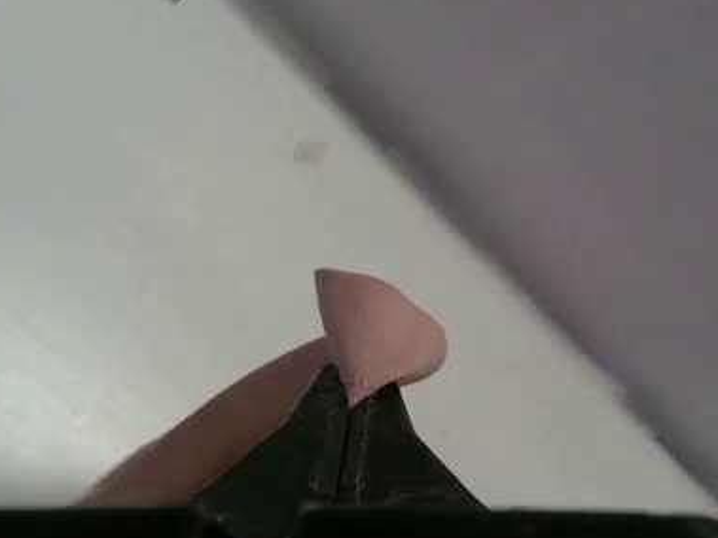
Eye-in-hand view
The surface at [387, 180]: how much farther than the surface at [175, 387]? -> 15.9 cm
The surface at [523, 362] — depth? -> 72.6 cm
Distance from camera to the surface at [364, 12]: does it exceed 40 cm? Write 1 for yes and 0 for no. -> 1
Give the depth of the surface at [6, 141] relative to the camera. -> 48.8 cm
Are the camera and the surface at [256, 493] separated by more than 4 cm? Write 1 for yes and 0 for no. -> 1
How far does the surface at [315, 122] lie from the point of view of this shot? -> 64.0 cm
